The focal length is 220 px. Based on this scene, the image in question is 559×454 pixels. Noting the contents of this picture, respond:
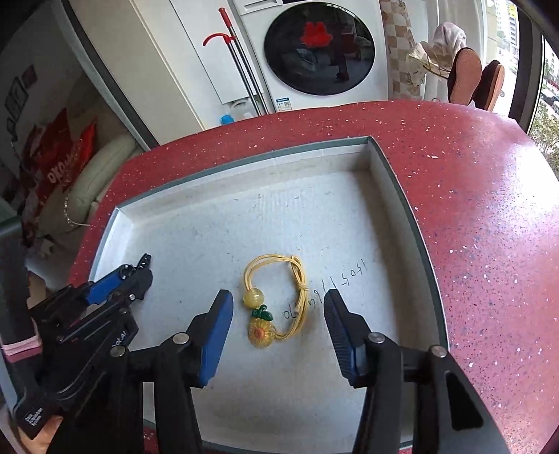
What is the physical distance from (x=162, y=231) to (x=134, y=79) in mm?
855

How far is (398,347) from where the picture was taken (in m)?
0.066

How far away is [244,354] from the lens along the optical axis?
0.420ft

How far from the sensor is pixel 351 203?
0.172 meters

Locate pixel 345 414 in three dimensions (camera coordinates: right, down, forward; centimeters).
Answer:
(3.9, 10.8, 9.2)

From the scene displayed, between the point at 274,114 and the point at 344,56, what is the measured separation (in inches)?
31.96

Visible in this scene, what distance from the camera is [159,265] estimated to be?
7.50 inches

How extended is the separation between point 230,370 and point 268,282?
0.222 feet

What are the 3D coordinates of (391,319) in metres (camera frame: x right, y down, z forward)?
(0.069, 0.056, 0.116)

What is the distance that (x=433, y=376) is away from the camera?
0.162 feet

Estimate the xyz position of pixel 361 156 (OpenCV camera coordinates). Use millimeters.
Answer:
(71, -62, 178)

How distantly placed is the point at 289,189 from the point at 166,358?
16.4 centimetres

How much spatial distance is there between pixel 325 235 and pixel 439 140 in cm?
18.3

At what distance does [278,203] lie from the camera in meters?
0.191

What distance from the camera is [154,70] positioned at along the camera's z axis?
1.964 ft

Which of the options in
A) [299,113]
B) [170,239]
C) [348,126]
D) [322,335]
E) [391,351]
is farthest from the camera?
[299,113]

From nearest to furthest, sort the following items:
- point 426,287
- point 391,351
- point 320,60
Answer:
point 391,351, point 426,287, point 320,60

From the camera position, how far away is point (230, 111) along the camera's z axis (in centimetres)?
109.2

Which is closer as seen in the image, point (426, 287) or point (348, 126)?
point (426, 287)

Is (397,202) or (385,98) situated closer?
(397,202)

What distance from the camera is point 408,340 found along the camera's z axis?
0.105 m

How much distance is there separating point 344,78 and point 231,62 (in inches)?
21.10

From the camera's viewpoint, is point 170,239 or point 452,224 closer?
point 452,224
